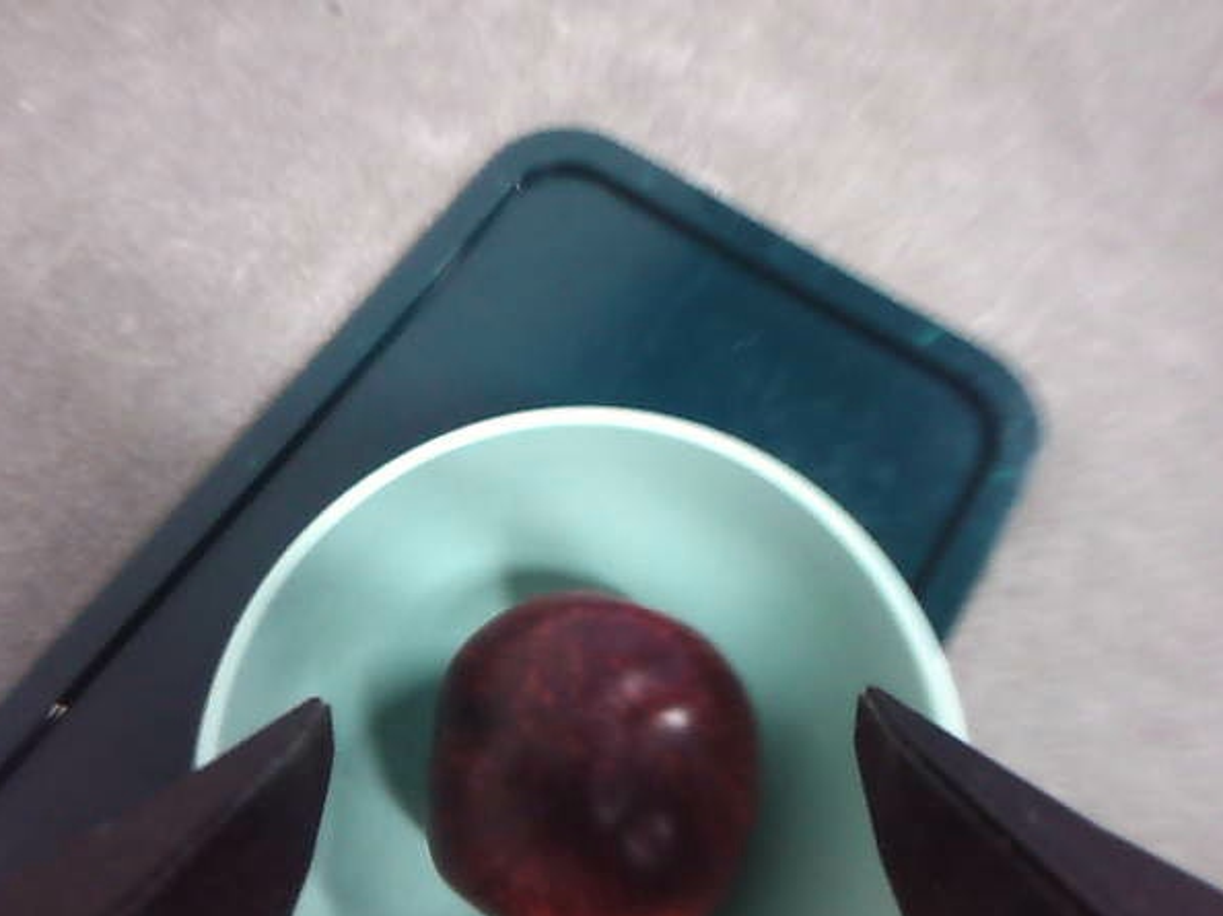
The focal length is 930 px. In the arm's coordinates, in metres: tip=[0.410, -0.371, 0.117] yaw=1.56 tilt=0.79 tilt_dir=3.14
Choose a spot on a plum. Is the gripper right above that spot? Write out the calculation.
Plum: at (598, 774)
Going straight down, the gripper lands at: (607, 753)
Offset right in the picture ≈ -0.002 m
Offset up in the picture ≈ -0.003 m
Picture right, in the arm's axes = (cos(yaw), sin(yaw)) = (cos(1.56), sin(1.56)) = (0.011, 1.000)
Picture up, in the arm's axes = (-sin(yaw), cos(yaw)) = (-1.000, 0.011)
Move = offset right * picture right + offset up * picture up = -0.002 * (0.011, 1.000) + (-0.003) * (-1.000, 0.011) = (0.003, -0.002) m
Goal = tip + move = (0.410, -0.371) + (0.003, -0.002) = (0.413, -0.373) m
Length of the move = sqrt(0.003^2 + (-0.002)^2) = 0.004 m
Lined up (within 0.02 m)? 0.004 < 0.02, so yes
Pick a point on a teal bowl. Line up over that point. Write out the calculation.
Teal bowl: at (789, 579)
Going straight down, the gripper lands at: (607, 753)
Offset right in the picture ≈ 0.037 m
Offset up in the picture ≈ 0.038 m
Picture right, in the arm's axes = (cos(yaw), sin(yaw)) = (cos(1.56), sin(1.56)) = (0.011, 1.000)
Picture up, in the arm's axes = (-sin(yaw), cos(yaw)) = (-1.000, 0.011)
Move = offset right * picture right + offset up * picture up = 0.037 * (0.011, 1.000) + 0.038 * (-1.000, 0.011) = (-0.038, 0.037) m
Goal = tip + move = (0.410, -0.371) + (-0.038, 0.037) = (0.372, -0.334) m
Length of the move = sqrt((-0.038)^2 + 0.037^2) = 0.053 m
Lined up already (within 0.02 m)? 0.053 >= 0.02, so no
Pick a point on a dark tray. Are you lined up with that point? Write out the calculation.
Dark tray: at (645, 289)
Going straight down, the gripper lands at: (607, 753)
Offset right in the picture ≈ 0.011 m
Offset up in the picture ≈ 0.130 m
Picture right, in the arm's axes = (cos(yaw), sin(yaw)) = (cos(1.56), sin(1.56)) = (0.011, 1.000)
Picture up, in the arm's axes = (-sin(yaw), cos(yaw)) = (-1.000, 0.011)
Move = offset right * picture right + offset up * picture up = 0.011 * (0.011, 1.000) + 0.130 * (-1.000, 0.011) = (-0.130, 0.012) m
Goal = tip + move = (0.410, -0.371) + (-0.130, 0.012) = (0.280, -0.359) m
Length of the move = sqrt((-0.130)^2 + 0.012^2) = 0.131 m
Lined up (within 0.02 m)? 0.131 >= 0.02, so no
